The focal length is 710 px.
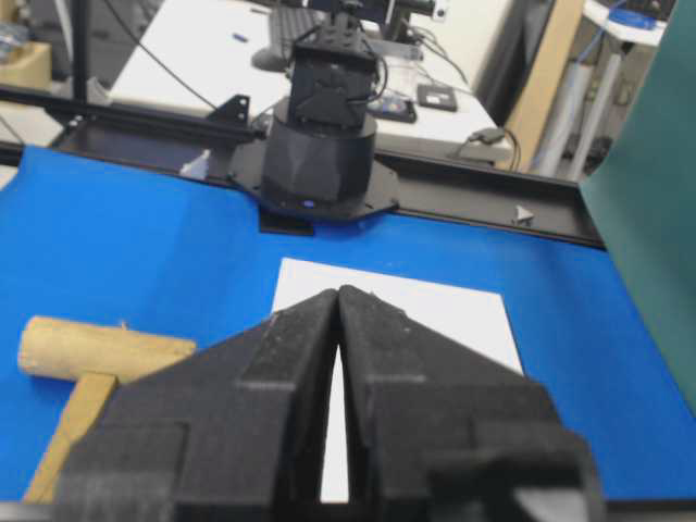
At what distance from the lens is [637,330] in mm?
692

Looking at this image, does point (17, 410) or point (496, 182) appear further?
point (496, 182)

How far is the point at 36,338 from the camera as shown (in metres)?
0.49

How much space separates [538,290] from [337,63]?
304 millimetres

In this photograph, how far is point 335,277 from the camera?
26.55 inches

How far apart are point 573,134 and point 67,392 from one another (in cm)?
218.8

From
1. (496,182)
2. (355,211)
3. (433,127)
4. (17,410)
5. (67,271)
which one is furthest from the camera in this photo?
(433,127)

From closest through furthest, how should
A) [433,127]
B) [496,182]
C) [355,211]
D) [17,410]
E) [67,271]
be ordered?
[17,410] < [67,271] < [355,211] < [496,182] < [433,127]

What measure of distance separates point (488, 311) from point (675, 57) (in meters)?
0.35

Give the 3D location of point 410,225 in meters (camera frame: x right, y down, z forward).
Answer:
(0.076, -0.052, 0.798)

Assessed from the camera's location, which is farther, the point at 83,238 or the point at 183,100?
the point at 183,100

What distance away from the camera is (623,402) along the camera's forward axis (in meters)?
0.59

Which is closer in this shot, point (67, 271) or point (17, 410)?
point (17, 410)

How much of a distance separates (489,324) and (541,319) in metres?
0.06

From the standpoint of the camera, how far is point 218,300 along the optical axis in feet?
2.01

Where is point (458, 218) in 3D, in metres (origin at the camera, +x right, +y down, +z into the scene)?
(0.134, -0.062, 0.825)

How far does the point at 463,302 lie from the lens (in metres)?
0.68

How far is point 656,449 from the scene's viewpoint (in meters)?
0.55

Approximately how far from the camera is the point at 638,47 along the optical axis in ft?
6.82

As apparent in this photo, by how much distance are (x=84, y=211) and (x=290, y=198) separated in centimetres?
21.1

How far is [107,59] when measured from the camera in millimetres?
2574

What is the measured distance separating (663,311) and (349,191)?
34.2cm

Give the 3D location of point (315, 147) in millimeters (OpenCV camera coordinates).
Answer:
(-28, -128, 727)
